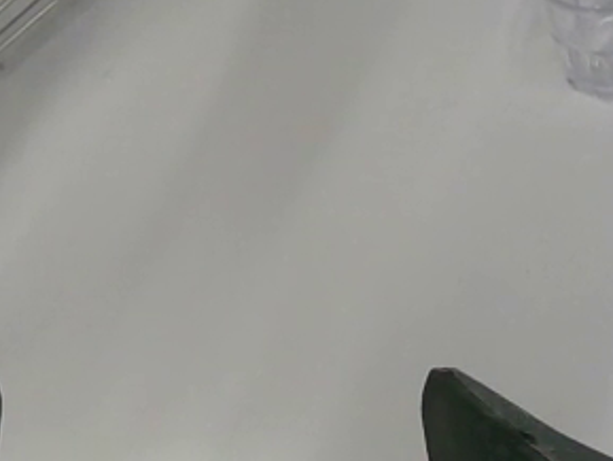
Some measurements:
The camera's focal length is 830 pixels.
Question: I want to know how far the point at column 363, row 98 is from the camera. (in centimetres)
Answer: Close to 43.9 centimetres.

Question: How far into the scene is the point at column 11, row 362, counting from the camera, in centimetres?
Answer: Around 43.7 centimetres.

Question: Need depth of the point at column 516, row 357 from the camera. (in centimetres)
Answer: I'd estimate 35.2 centimetres.

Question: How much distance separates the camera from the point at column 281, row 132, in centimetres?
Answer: Around 44.7 centimetres.

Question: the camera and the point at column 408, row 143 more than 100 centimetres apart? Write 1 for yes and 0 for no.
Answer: 0

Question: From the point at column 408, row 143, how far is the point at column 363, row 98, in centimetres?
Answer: Estimated: 3.9 centimetres.

